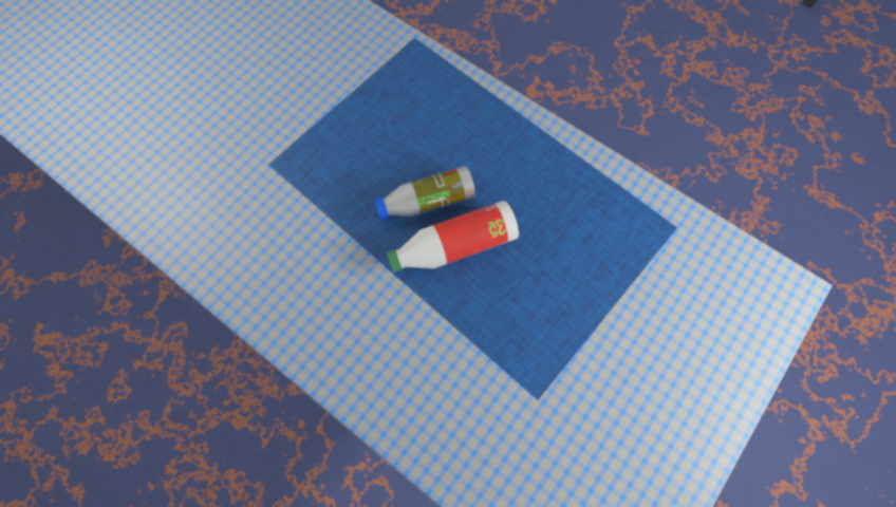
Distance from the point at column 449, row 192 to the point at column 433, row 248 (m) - 0.096 metres
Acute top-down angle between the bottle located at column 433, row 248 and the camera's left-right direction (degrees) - 21°
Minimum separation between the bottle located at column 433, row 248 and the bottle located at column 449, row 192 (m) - 0.029 metres
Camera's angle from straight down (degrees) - 21°
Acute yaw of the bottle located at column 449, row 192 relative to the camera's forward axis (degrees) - 71°
